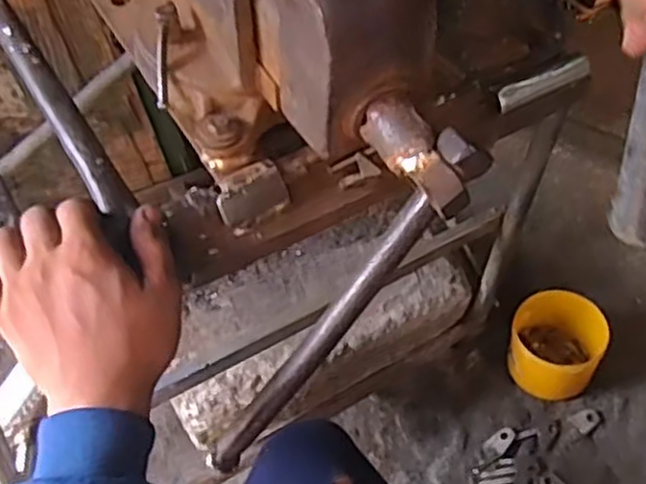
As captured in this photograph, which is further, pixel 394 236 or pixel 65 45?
pixel 65 45

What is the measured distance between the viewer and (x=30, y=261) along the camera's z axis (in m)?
0.403

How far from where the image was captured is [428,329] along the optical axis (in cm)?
82.3

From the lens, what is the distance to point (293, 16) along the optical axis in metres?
0.368

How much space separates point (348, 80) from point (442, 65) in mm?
199

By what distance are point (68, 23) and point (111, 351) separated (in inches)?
20.50

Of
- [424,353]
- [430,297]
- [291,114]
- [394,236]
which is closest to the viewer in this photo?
[394,236]

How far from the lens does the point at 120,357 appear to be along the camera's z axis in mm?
382

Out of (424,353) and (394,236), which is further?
(424,353)

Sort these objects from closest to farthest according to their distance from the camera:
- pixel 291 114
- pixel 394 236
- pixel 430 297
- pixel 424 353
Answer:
pixel 394 236 < pixel 291 114 < pixel 430 297 < pixel 424 353

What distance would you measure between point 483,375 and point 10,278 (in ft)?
2.141

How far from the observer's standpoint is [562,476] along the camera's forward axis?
837 mm

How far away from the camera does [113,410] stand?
0.366 m

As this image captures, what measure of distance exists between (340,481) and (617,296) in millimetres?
547

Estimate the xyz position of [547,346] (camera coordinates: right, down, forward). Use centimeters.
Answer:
(30.5, 14.2, 95.3)

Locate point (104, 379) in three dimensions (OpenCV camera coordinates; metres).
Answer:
(-0.110, 0.070, 0.375)

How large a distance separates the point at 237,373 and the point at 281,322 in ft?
0.224

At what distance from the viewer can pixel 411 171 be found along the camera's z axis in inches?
14.72

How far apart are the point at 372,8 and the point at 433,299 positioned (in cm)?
47.1

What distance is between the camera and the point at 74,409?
1.207ft

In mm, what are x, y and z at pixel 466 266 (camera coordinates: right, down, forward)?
(170, 30, 834)

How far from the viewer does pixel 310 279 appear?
777 millimetres
